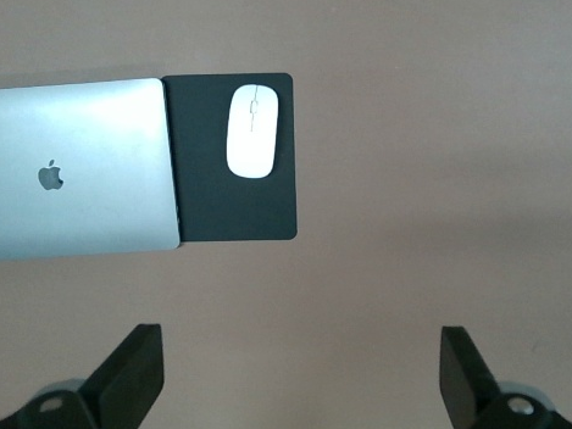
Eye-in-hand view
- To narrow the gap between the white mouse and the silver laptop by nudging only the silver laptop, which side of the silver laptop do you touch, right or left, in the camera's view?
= left
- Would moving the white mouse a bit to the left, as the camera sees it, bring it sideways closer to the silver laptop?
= yes
